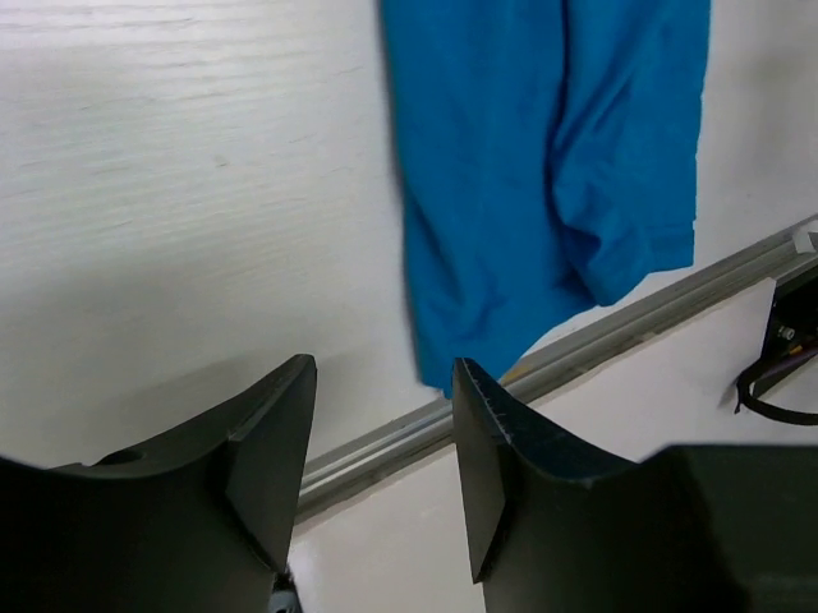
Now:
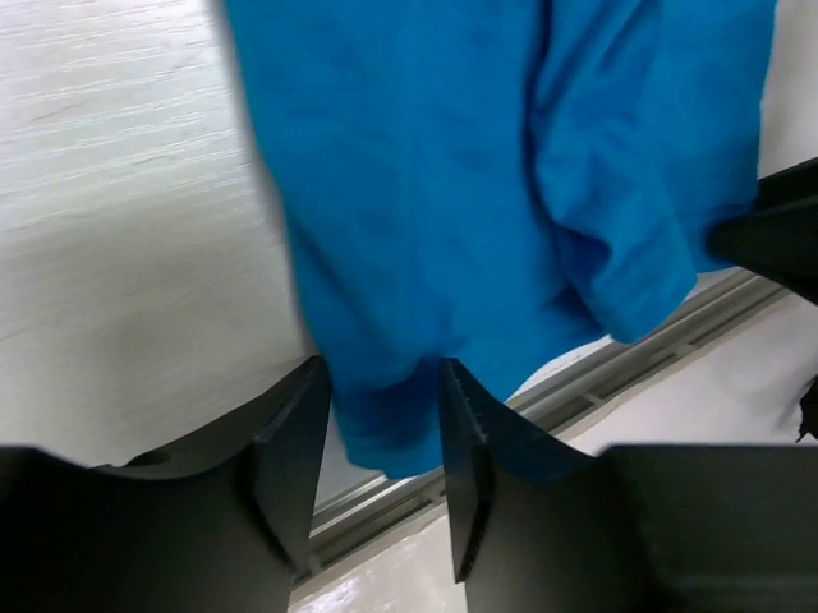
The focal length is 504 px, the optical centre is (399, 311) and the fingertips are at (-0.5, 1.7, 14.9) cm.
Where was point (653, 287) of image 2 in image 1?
[626, 268]
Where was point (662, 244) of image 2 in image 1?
[632, 240]
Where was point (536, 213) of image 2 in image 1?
[551, 219]
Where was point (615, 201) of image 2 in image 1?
[603, 212]
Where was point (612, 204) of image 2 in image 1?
[601, 214]
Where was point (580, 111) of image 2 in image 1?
[581, 155]
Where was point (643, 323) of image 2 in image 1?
[619, 291]
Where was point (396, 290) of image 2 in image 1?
[465, 265]
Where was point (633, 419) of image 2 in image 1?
[610, 386]
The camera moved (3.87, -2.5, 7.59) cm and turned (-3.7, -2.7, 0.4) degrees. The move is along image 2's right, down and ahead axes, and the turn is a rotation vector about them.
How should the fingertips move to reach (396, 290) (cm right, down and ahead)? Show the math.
Match in image 1: (465, 265)
Lens distortion: small
With the camera's turn undone = (465, 265) rotated by (3.7, 2.7, -0.4) degrees = (490, 231)
Parallax in x = 490 - 396 = 94 px
Pixels from centre = 490 - 399 = 91 px
Depth = (focal length × move right - pixels from centre × move ahead) / parallax = (504 × 3.87 - 91 × 7.59) / 94 = (1950.48 - 690.69) / 94 = 1259.79 / 94 = 13.4 cm
Right of the camera = (x - centre x) × depth / focal length = (396 - 399) × 13.4 / 504 = -0.1 cm
Down from the camera = (y - centre y) × depth / focal length = (290 - 311) × 13.4 / 504 = -0.6 cm
Offset = (right, down, depth) - fingertips = (-0.1, -0.6, 13.4) - (-0.5, 1.7, 14.9) = (0.4, -2.3, -1.5) cm
Between the fingers? no
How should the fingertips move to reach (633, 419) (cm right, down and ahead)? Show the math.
Match in image 1: (610, 386)
Lens distortion: small
With the camera's turn undone = (610, 386) rotated by (3.7, 2.7, -0.4) degrees = (637, 353)
Parallax in y = 353 - 419 = -66 px
Pixels from centre = 353 - 311 = 42 px
Depth = (focal length × move down - pixels from centre × move ahead) / parallax = (504 × (-2.5) - 42 × 7.59) / (-66) = (-1260 - 318.78) / (-66) = -1578.78 / (-66) = 23.9 cm
Right of the camera = (x - centre x) × depth / focal length = (633 - 399) × 23.9 / 504 = 11.1 cm
Down from the camera = (y - centre y) × depth / focal length = (419 - 311) × 23.9 / 504 = 5.1 cm
Offset = (right, down, depth) - fingertips = (11.1, 5.1, 23.9) - (-0.5, 1.7, 14.9) = (11.6, 3.4, 9.0) cm
Between the fingers? no
